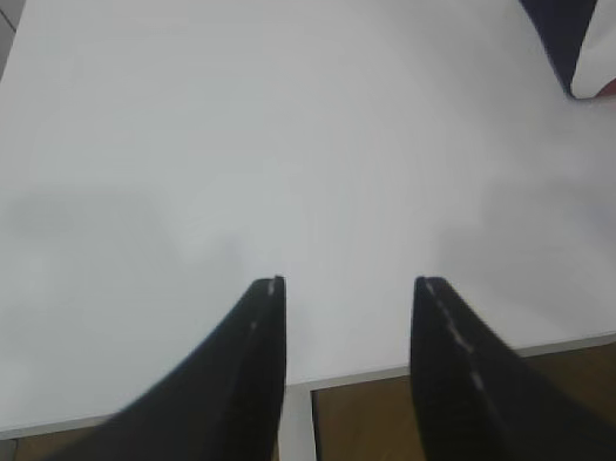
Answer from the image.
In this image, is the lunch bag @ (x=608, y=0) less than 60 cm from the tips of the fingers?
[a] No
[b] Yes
[b] Yes

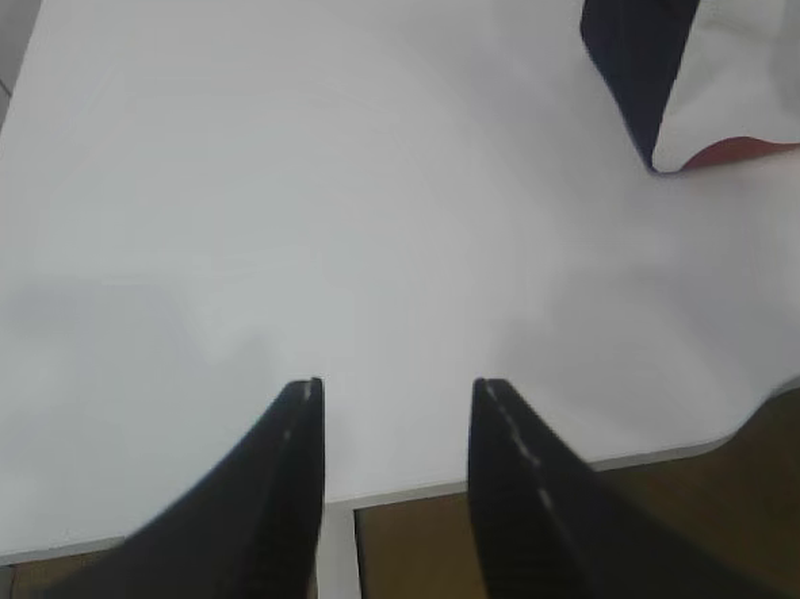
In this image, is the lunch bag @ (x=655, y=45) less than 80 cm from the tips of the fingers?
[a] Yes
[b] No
[a] Yes

